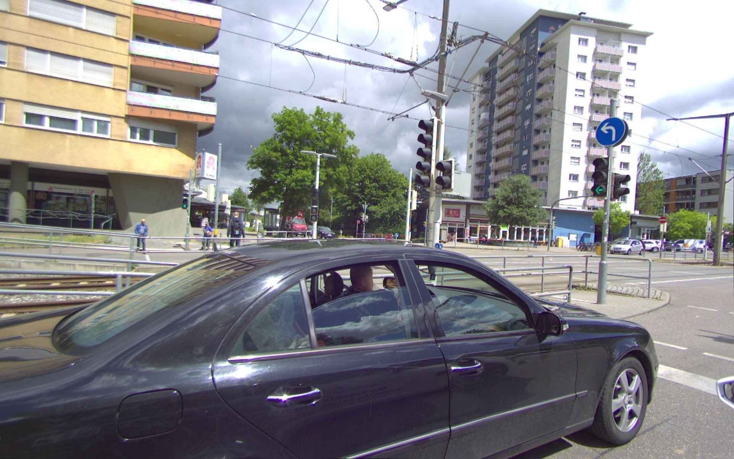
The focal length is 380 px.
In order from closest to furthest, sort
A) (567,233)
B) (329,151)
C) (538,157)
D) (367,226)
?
1. (329,151)
2. (567,233)
3. (367,226)
4. (538,157)

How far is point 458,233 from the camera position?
62.9 meters

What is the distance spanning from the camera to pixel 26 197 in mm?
22817

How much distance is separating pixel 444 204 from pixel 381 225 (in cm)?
1047

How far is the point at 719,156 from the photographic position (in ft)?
80.9

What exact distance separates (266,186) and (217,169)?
642 inches

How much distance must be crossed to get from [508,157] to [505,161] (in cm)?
87

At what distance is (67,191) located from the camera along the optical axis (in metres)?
24.2

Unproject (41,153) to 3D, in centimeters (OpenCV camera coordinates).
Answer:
(-1748, -402, 2004)

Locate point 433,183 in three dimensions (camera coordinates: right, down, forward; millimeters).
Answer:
(1300, -958, 7723)

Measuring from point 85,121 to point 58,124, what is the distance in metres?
1.22

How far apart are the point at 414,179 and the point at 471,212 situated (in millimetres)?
52698

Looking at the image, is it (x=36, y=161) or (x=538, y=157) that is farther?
(x=538, y=157)

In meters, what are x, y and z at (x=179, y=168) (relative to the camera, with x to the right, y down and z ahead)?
(-11.68, -3.73, 23.06)

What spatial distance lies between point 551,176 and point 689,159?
133 ft

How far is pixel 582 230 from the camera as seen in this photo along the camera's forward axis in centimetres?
6017

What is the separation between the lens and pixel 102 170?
23661mm

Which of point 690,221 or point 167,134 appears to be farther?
point 690,221

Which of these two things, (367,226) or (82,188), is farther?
(367,226)

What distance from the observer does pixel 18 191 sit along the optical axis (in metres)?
20.5

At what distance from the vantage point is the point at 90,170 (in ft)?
79.8

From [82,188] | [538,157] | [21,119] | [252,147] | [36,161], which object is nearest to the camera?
[21,119]

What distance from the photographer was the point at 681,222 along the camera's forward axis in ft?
185
